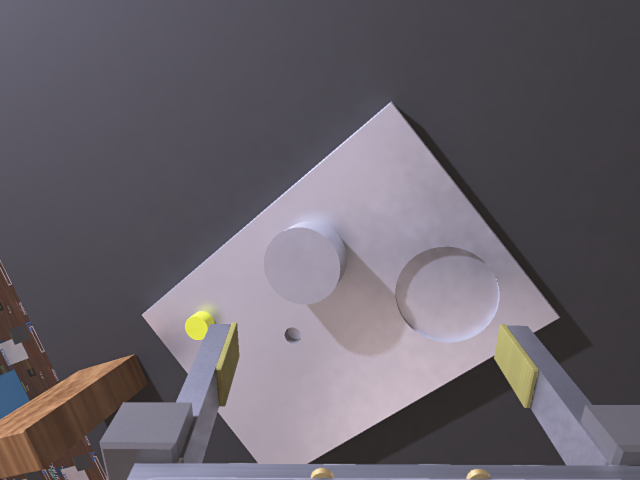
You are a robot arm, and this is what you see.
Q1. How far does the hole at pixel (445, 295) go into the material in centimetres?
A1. Roughly 0.3 centimetres.

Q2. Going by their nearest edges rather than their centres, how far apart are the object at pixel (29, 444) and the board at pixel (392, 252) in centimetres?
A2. Roughly 2.9 centimetres.

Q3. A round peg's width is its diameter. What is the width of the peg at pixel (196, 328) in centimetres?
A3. Roughly 1.4 centimetres.

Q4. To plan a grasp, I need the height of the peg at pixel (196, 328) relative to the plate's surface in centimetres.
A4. Roughly 0.8 centimetres.

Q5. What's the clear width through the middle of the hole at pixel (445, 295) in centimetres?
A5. Roughly 4.7 centimetres.

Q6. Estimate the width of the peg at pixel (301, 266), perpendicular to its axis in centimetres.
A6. Roughly 3.7 centimetres.

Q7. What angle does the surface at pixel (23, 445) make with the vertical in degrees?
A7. Roughly 89°.

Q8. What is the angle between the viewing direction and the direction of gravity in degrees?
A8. Roughly 18°.

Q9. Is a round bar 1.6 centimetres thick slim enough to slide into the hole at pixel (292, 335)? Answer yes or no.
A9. No.

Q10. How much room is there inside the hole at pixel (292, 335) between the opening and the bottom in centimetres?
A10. Roughly 0.5 centimetres.

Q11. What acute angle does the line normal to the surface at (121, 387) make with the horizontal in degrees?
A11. Roughly 0°.

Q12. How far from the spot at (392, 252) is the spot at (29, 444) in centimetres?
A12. Roughly 18.6 centimetres.

